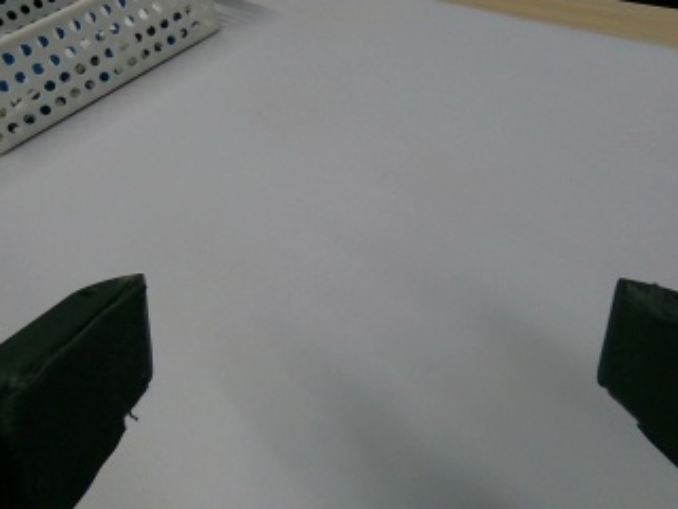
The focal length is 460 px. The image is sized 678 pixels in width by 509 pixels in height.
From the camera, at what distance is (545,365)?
0.182 metres

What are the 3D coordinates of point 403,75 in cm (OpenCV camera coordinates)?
(4.5, -12.5, 32.2)

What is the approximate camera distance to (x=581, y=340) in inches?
7.26

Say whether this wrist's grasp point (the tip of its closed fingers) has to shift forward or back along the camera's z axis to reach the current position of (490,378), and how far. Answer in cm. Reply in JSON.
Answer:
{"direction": "forward", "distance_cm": 7.2}

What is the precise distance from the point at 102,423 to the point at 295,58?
0.352 meters

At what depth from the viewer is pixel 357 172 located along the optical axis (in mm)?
269

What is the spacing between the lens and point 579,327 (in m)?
0.188

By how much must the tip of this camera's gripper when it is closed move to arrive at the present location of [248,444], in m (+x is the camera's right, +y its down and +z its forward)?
(-0.042, 0.068, 0.070)

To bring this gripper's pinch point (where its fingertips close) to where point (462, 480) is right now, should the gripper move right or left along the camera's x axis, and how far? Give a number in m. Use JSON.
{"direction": "right", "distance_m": 0.038}

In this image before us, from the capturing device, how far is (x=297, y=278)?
0.229 metres

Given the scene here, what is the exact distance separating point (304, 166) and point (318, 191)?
1.06 inches

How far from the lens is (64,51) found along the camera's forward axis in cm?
35.9

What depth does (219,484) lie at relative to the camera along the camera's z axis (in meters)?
0.175

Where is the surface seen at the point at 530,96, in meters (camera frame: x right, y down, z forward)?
(0.116, -0.096, 0.281)

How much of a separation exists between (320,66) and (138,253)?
198 millimetres

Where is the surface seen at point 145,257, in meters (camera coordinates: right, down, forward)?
(-0.112, 0.002, 0.261)

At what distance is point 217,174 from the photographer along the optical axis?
0.971 ft

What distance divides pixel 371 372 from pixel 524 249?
9.1 centimetres

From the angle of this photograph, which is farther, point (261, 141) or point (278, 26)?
point (278, 26)

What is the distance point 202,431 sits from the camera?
0.190 meters

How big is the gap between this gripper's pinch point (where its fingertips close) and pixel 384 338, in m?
0.093

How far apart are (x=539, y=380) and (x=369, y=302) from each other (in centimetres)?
7.7

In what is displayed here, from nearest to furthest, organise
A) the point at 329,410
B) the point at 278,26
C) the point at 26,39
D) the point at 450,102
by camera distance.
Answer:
the point at 329,410 < the point at 450,102 < the point at 26,39 < the point at 278,26

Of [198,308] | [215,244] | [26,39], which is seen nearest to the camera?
[198,308]

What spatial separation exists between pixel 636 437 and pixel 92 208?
31.5 centimetres

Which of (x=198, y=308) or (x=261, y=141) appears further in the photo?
(x=261, y=141)

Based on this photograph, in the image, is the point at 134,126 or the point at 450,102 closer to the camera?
the point at 450,102
